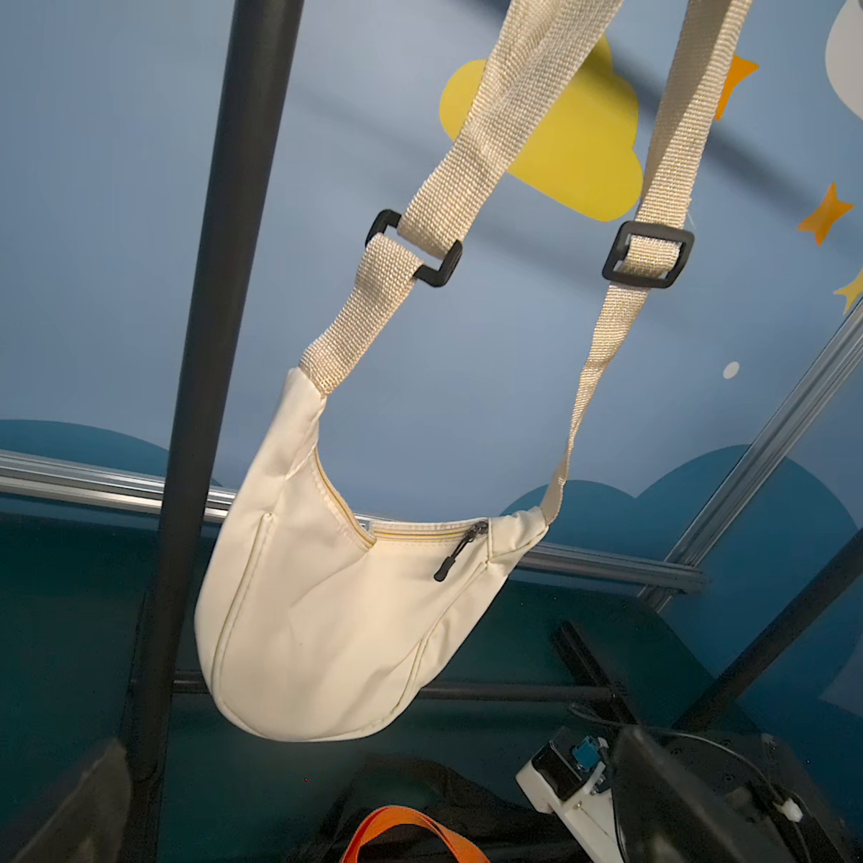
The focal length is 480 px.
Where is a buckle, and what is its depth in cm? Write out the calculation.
Position in the image: (633, 229)
Edge pixels: (612, 247), (684, 265)
Size in pixels = sqrt((684 - 612)^2 + (265 - 247)^2) = 74 px
Physical size ≈ 3.4 cm
Depth = focal length * physical size / size in pixels = 480 * 3.4 / 74 = 22.1 cm
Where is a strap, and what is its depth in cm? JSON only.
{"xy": [389, 816], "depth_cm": 37.6}
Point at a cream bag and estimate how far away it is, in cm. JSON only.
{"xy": [336, 609], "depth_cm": 30.0}
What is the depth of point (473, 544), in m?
0.317
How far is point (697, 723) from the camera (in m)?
0.520
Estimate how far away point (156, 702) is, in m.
0.312
